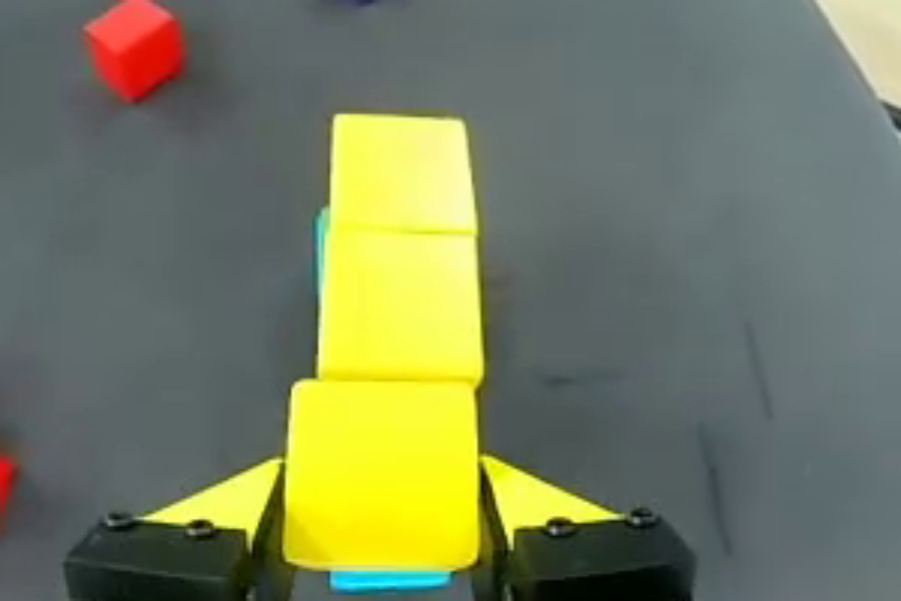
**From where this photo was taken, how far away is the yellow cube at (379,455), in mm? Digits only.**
97

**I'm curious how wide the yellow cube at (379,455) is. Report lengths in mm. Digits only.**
31

